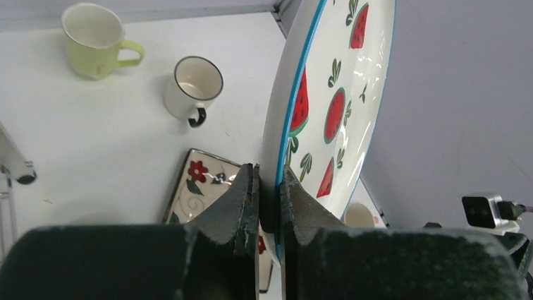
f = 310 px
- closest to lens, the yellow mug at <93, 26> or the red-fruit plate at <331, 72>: red-fruit plate
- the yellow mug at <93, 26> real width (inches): 3.5
